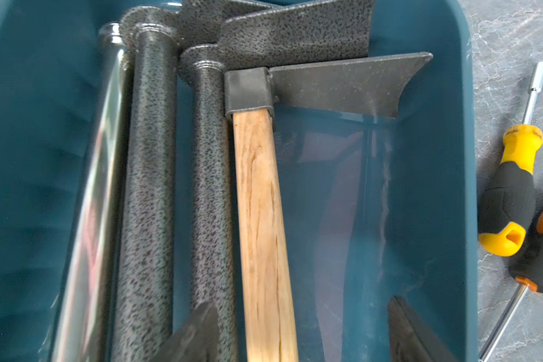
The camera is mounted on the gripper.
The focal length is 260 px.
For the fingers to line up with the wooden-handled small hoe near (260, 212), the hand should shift 2.3 centimeters to the left.
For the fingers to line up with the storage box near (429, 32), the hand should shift 8.7 centimeters to the right.
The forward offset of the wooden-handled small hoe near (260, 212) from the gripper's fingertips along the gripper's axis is 5.7 centimeters.
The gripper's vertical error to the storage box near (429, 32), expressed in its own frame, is 9.2 centimeters up.
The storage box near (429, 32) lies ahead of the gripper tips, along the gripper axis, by 14.1 centimeters.
